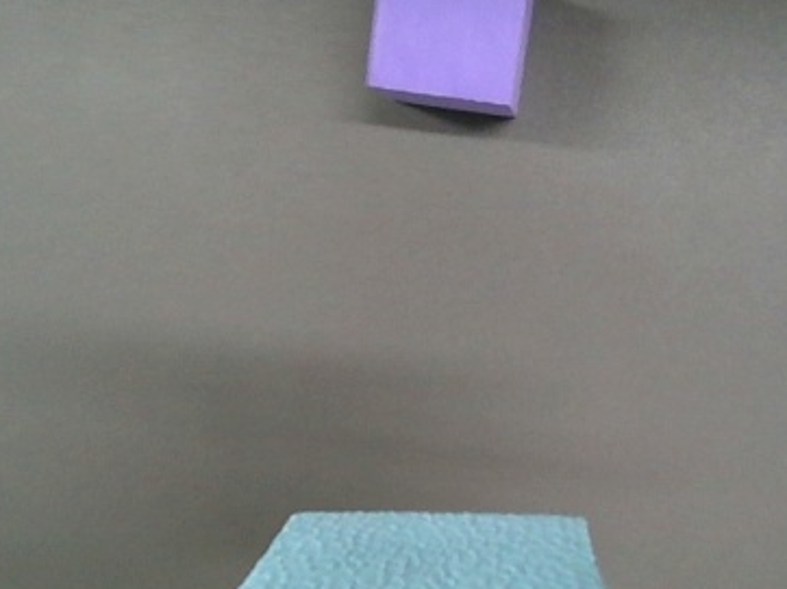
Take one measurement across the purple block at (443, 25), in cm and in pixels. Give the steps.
True size ≈ 6.3 cm
Endpoints: (375, 17), (526, 36)
Size in the image = √((526 − 375)² + (36 − 17)²) = 152 px
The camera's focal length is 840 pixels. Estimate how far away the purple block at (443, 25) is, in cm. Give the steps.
Depth = focal length × true size / size in the image = 840 × 6.3 / 152 = 34.8 cm
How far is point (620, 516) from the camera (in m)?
0.441
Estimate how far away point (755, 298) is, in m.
0.412
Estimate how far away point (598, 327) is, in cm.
42.2
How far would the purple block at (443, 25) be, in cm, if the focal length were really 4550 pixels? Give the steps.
Depth = focal length × true size / size in the image = 4550 × 6.3 / 152 = 188.6 cm
